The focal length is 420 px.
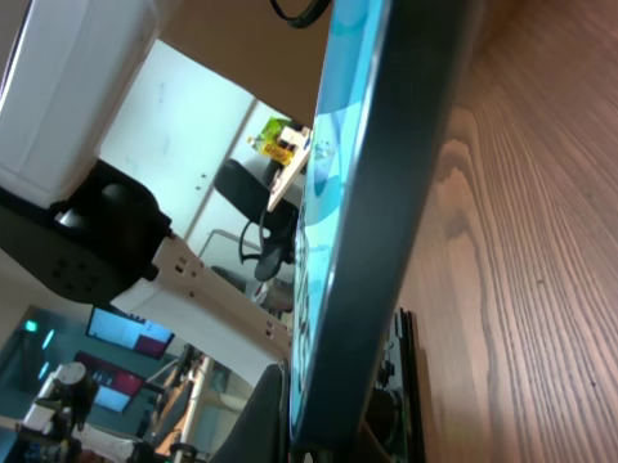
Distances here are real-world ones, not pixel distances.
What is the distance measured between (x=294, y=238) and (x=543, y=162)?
7.143 feet

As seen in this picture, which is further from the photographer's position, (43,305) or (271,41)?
(43,305)

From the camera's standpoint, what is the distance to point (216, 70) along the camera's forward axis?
75.8 centimetres

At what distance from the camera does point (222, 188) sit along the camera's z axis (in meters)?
2.812

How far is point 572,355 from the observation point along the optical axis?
1.127ft

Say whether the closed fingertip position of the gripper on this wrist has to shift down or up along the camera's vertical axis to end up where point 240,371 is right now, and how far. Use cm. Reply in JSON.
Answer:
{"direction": "down", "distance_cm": 9.6}

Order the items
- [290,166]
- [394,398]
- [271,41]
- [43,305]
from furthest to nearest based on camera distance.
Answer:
[43,305] > [290,166] > [271,41] > [394,398]

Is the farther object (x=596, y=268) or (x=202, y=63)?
(x=202, y=63)

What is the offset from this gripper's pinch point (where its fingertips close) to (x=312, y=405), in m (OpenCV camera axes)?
(0.002, -0.011, -0.038)

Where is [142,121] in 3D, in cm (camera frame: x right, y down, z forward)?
(-114.6, -75.8, 284.4)

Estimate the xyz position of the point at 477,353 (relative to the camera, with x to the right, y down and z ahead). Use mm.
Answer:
(175, 127, 436)

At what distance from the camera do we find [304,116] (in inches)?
30.90

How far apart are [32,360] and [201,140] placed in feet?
8.341

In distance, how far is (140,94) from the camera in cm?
274.6

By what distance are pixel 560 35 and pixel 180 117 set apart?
263.2 centimetres

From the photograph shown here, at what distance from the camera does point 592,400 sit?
1.034 feet

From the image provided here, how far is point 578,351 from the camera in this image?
34.0 cm

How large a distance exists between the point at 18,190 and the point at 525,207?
0.468 metres

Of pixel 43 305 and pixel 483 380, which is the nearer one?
pixel 483 380

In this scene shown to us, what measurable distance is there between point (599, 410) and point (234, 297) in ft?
0.987

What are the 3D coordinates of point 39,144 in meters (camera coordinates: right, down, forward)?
(-0.168, -0.054, 0.255)

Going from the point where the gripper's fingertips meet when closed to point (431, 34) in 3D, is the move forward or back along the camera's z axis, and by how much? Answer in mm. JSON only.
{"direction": "back", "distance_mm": 56}

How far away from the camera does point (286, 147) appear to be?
7.641ft

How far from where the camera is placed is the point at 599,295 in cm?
34.4

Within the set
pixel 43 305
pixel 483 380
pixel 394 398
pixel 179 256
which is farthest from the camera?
pixel 43 305

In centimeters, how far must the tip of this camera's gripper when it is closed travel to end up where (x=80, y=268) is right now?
25.7

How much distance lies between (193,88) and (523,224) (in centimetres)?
262.3
